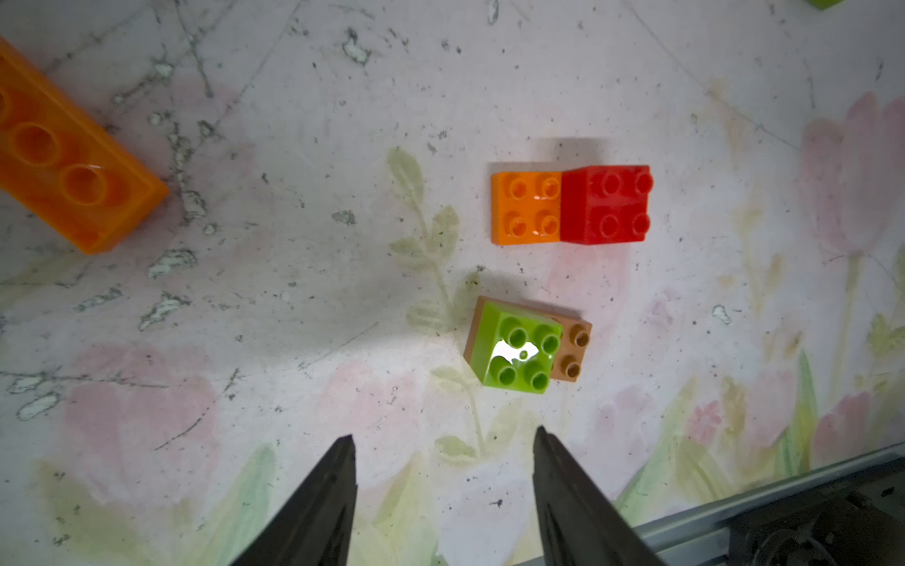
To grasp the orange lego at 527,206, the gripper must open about 3.4 centimeters.
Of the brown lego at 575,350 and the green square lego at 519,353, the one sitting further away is the brown lego.
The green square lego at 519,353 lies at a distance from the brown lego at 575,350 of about 4.8 centimeters.
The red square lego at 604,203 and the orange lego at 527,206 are 3.3 centimeters apart.
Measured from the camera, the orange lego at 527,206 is 14.9 centimeters away.
